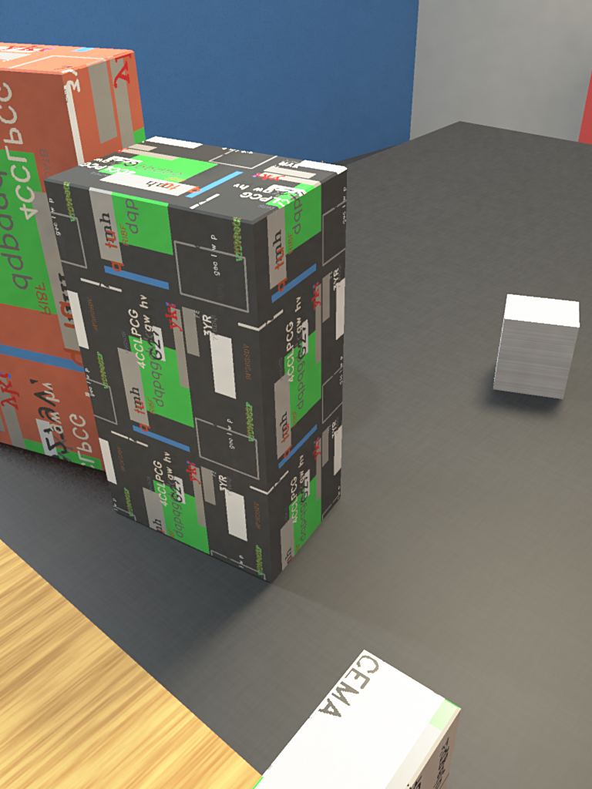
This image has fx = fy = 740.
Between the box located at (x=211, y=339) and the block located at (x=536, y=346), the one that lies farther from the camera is the block.
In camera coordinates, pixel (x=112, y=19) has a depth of 2.68 meters.
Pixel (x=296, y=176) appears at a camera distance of 0.27 meters.
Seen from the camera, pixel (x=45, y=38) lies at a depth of 2.57 meters.
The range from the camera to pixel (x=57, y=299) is 0.34 meters.
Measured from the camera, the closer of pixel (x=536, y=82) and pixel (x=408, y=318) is pixel (x=408, y=318).
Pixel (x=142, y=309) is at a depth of 0.28 meters.
